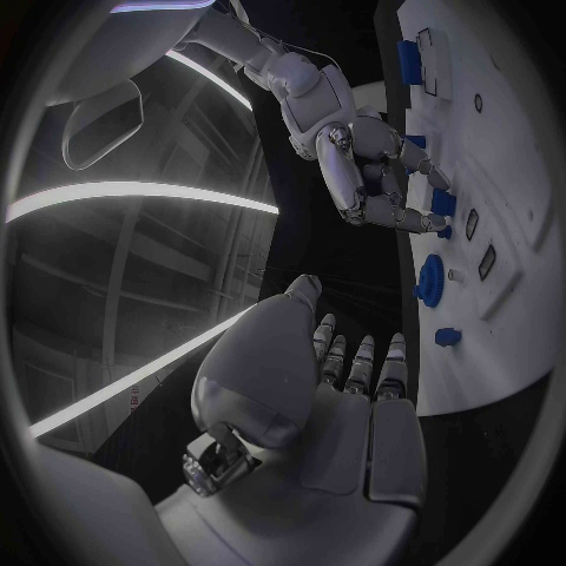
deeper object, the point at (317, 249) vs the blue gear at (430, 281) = the point at (317, 249)
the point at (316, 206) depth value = 1.39 m
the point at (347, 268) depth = 1.08 m
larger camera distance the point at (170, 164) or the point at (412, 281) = the point at (170, 164)
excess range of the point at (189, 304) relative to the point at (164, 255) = 0.44 m
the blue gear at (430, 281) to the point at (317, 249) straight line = 1.14 m
